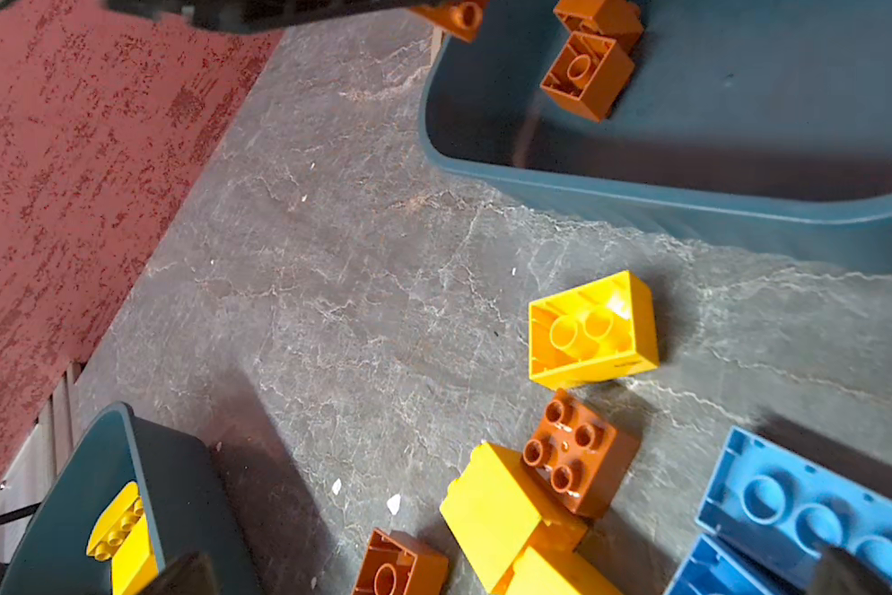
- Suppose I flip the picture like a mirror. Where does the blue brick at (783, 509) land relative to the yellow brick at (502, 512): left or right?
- left
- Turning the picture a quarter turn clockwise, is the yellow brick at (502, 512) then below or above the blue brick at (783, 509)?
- above
